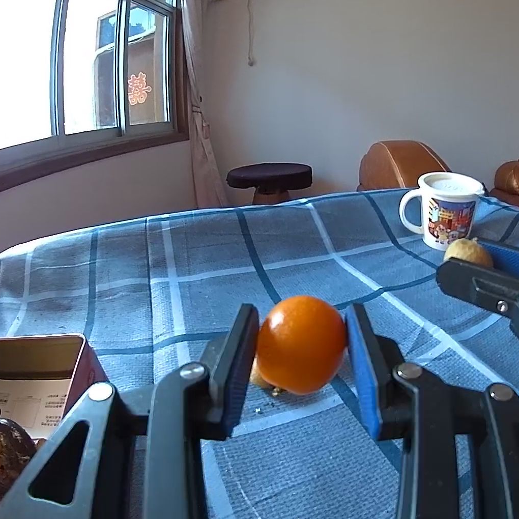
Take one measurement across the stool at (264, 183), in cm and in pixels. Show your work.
Physical size: about 56.6 cm
Edges: (229, 185), (312, 181)
Apparent size = sqrt((312 - 229)^2 + (185 - 181)^2) = 83 px
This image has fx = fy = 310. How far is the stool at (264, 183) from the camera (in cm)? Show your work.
Depth = focal length * physical size / apparent size = 310 * 56.6 / 83 = 211.4 cm
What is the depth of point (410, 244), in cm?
44.8
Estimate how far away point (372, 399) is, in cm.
7.1
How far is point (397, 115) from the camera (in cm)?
227.5
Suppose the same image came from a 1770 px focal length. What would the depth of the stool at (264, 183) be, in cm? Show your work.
Depth = focal length * physical size / apparent size = 1770 * 56.6 / 83 = 1207.0 cm
